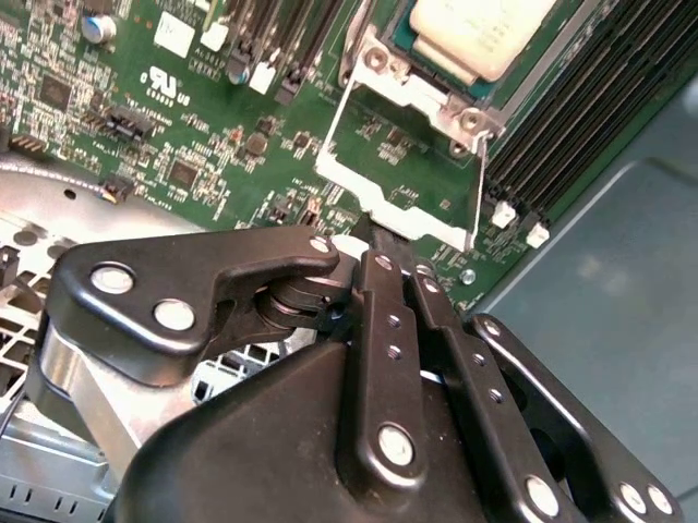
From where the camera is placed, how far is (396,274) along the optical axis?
12.2 centimetres

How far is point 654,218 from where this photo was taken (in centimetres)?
16.3

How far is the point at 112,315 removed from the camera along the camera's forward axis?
6.5 centimetres

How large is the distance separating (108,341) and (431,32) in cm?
14.9

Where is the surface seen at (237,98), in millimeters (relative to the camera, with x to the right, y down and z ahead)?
(-46, -67, 179)

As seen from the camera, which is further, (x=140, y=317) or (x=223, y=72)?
(x=223, y=72)

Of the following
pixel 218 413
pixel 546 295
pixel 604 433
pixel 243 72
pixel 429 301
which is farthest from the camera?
pixel 546 295

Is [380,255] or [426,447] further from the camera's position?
[380,255]

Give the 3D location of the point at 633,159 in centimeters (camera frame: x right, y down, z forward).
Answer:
(12.3, -4.3, 18.4)

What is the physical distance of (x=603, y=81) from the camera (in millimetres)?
172

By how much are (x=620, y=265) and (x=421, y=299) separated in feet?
0.324

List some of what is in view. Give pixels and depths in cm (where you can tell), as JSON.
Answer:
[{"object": "cpu cover", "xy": [378, 201]}, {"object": "seated cpu", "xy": [480, 34], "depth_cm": 15.8}]

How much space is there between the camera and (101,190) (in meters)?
0.179

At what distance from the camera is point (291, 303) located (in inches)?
4.35

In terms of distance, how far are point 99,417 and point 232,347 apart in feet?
0.123

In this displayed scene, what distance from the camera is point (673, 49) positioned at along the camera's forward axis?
16.7 centimetres

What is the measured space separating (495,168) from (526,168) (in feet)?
0.045

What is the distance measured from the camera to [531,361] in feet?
0.373
